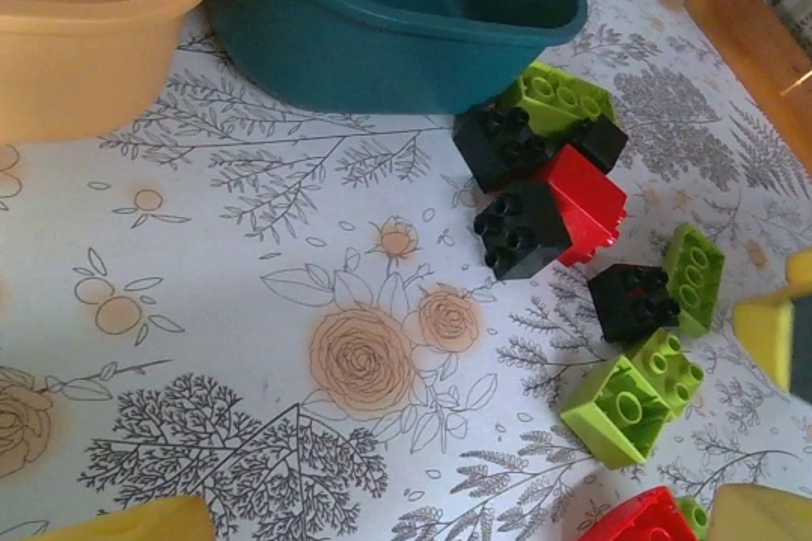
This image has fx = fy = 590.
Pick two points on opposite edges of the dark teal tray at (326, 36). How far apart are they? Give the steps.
True span ≈ 14.7 cm
Edge pixels: (214, 27), (580, 27)
Span in the image = 580 - 214 = 366 px
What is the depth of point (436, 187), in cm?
26.0
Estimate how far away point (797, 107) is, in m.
0.49
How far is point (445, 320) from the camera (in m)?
0.23
